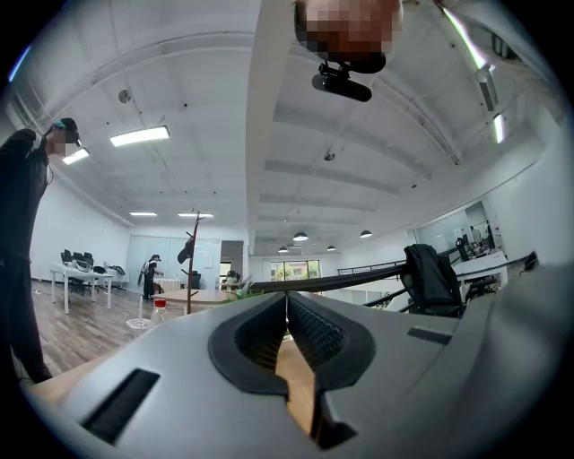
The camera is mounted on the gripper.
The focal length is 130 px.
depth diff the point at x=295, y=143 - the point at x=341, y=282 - 1.8 metres
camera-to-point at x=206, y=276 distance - 4.2 metres
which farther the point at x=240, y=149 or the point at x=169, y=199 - the point at x=169, y=199
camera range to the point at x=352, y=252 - 6.8 metres
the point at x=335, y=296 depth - 6.1 metres
